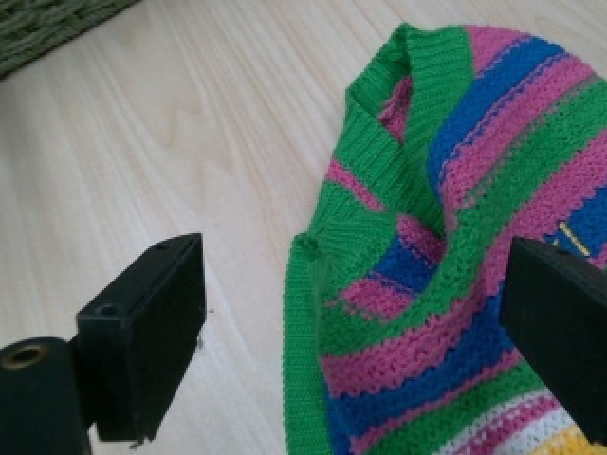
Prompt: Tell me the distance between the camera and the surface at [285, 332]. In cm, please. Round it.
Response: roughly 17 centimeters

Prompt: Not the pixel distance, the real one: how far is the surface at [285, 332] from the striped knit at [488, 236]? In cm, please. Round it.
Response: roughly 9 centimeters

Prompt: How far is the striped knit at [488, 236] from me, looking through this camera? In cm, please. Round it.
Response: roughly 11 centimeters

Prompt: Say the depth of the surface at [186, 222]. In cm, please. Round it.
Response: roughly 20 centimeters

